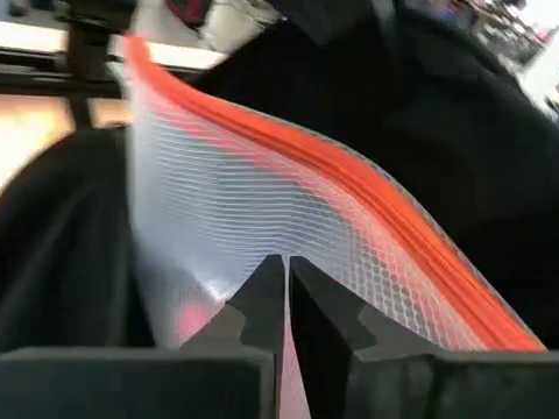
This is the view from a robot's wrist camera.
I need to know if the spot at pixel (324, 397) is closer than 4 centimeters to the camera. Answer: Nope.
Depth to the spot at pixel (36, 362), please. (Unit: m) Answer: Looks like 0.03 meters.
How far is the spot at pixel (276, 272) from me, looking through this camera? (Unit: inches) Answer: Roughly 4 inches.
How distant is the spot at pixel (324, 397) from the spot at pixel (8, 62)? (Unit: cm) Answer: ~52 centimeters
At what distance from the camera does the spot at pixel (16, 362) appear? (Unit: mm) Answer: Somewhere near 32 millimeters.
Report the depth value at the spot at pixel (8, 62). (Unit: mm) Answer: 418 millimeters or so.
